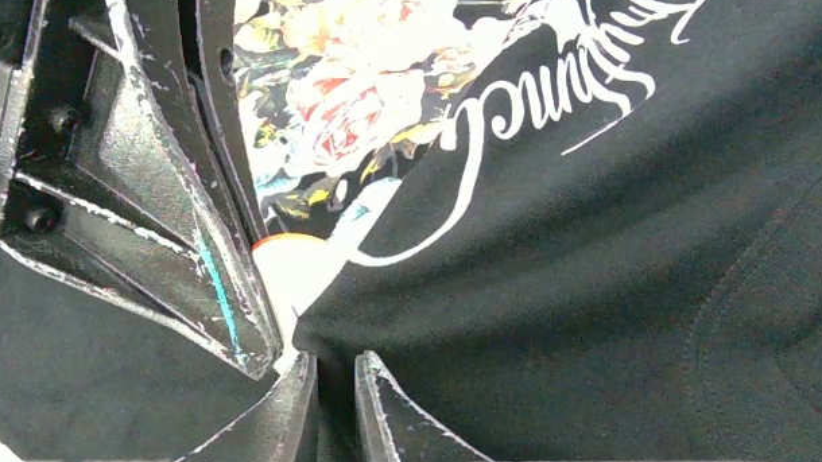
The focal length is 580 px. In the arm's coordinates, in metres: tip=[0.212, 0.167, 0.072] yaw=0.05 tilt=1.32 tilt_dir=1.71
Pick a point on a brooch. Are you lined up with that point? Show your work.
Brooch: pixel (290, 266)
Where the gripper would land if it went straight down: (390, 407)
Offset right in the image ≈ -0.010 m
Offset up in the image ≈ 0.025 m
Image right, in the arm's axes = (cos(yaw), sin(yaw)) = (cos(0.05), sin(0.05)) = (0.999, 0.050)
Image up, in the arm's axes = (-sin(yaw), cos(yaw)) = (-0.050, 0.999)
Move = offset right × image right + offset up × image up = -0.010 × (0.999, 0.050) + 0.025 × (-0.050, 0.999) = (-0.011, 0.024) m
Goal = tip + move = (0.212, 0.167) + (-0.011, 0.024) = (0.201, 0.191) m
Length of the move = √((-0.011)² + 0.024²) = 0.026 m
Lined up (within 0.02 m)? 0.026 ≥ 0.02, so no
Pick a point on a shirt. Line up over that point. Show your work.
Shirt: pixel (582, 240)
Where the gripper would land if it went straight down: (390, 407)
Offset right in the image ≈ 0.067 m
Offset up in the image ≈ 0.045 m
Image right, in the arm's axes = (cos(yaw), sin(yaw)) = (cos(0.05), sin(0.05)) = (0.999, 0.050)
Image up, in the arm's axes = (-sin(yaw), cos(yaw)) = (-0.050, 0.999)
Move = offset right × image right + offset up × image up = 0.067 × (0.999, 0.050) + 0.045 × (-0.050, 0.999) = (0.065, 0.048) m
Goal = tip + move = (0.212, 0.167) + (0.065, 0.048) = (0.277, 0.215) m
Length of the move = √(0.065² + 0.048²) = 0.081 m
Lined up before the move (within 0.02 m)? 0.081 ≥ 0.02, so no
